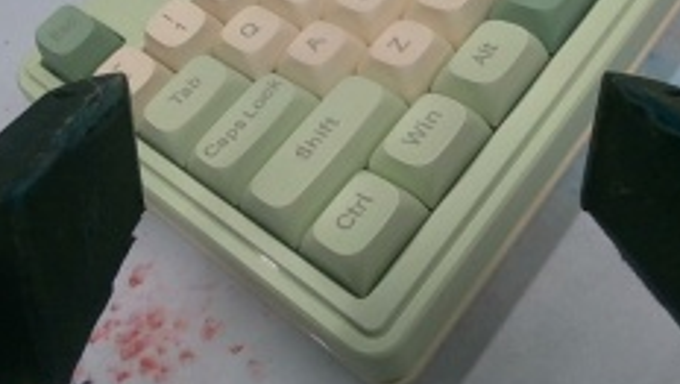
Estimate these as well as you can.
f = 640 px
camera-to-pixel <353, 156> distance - 0.138m
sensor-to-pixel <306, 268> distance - 0.132m
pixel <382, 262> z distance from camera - 0.128m
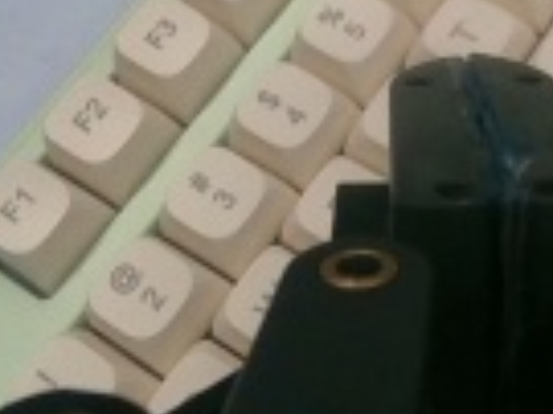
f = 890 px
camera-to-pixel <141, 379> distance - 0.141m
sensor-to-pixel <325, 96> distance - 0.150m
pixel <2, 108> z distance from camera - 0.220m
